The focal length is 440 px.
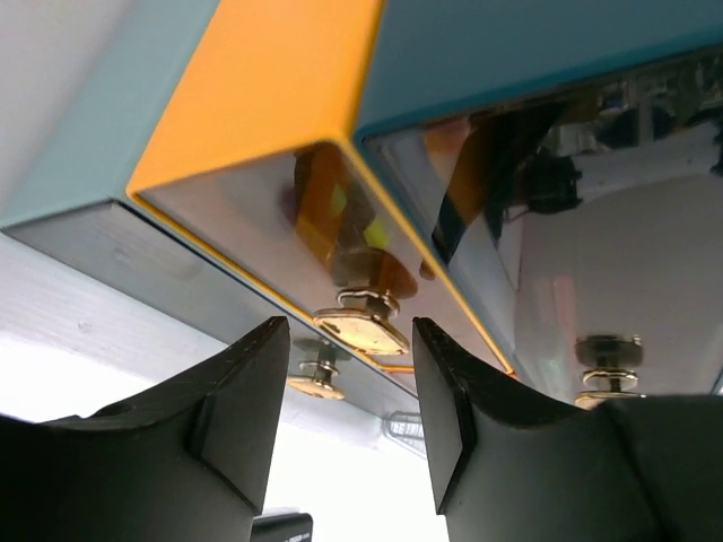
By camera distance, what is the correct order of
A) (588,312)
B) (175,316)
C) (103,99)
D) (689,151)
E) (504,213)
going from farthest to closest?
(175,316) > (103,99) > (588,312) > (504,213) > (689,151)

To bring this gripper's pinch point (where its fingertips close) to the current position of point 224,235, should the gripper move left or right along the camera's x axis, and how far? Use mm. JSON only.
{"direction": "left", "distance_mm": 35}

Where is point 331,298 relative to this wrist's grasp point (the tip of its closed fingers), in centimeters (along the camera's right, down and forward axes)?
(-0.6, -0.9, 0.8)

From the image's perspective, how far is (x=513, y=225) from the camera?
0.100 metres

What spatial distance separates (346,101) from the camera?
0.086 meters

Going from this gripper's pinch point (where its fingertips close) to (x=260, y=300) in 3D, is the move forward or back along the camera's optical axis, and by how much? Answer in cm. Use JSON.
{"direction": "forward", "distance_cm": 2.0}

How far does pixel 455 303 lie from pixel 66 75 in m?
0.189

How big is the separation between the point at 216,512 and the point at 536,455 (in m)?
0.061

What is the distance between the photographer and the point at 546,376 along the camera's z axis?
0.203m

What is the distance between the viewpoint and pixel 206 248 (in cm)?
13.6

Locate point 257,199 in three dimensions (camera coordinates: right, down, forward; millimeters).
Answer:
(-26, -19, 109)

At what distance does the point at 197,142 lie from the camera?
109mm

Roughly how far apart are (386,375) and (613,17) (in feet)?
0.690

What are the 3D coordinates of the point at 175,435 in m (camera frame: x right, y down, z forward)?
(-0.027, 0.023, 0.063)

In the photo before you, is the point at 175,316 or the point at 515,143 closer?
the point at 515,143

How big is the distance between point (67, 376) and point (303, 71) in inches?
6.36

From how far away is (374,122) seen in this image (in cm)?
8.2

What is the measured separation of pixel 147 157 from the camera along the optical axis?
120 millimetres

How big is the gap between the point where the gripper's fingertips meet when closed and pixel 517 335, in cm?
6.4

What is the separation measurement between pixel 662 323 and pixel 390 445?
0.333 m

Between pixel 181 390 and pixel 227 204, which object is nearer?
pixel 181 390

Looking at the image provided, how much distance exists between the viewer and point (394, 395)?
0.304m

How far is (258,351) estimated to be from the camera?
0.109 meters

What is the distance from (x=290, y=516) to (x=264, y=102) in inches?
10.52

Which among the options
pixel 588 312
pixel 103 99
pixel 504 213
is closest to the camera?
pixel 504 213

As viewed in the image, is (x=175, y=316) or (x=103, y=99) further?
(x=175, y=316)

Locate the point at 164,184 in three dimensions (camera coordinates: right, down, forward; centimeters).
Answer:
(-5.1, -2.3, 11.1)
